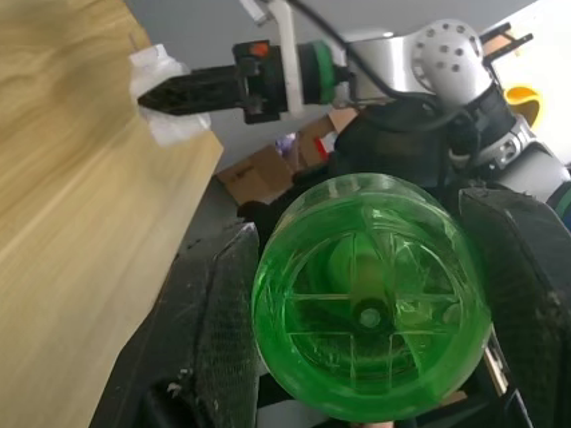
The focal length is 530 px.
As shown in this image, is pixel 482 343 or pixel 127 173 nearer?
pixel 482 343

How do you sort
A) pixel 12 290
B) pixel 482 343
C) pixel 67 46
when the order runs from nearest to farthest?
1. pixel 482 343
2. pixel 12 290
3. pixel 67 46

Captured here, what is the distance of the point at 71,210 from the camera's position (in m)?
0.397

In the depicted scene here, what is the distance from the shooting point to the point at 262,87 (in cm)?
39.5

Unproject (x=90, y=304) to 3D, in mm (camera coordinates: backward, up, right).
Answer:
(-386, -64, -139)

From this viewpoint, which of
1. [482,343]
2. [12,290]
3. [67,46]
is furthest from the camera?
[67,46]

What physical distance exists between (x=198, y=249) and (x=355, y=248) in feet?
0.093

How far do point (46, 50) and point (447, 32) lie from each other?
0.325 m

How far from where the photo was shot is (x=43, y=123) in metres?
0.401

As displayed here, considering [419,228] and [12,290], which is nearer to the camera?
[419,228]

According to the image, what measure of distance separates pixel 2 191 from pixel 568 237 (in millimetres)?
346

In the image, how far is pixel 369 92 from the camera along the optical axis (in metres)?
0.392

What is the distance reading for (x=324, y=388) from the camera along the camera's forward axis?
99 millimetres

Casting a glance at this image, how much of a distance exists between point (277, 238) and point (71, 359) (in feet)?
0.992

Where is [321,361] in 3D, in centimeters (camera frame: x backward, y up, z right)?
(-10.0, -2.8, 0.7)

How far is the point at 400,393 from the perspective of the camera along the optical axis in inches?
3.78

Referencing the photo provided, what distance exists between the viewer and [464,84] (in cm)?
38.5

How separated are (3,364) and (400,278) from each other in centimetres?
28.4

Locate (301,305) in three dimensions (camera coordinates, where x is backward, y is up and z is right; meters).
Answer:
(-0.099, -0.017, 0.003)

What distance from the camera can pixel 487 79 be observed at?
389 mm

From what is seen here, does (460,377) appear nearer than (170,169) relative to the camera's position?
Yes

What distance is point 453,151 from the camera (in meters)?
0.415

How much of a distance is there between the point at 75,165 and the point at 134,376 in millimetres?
388
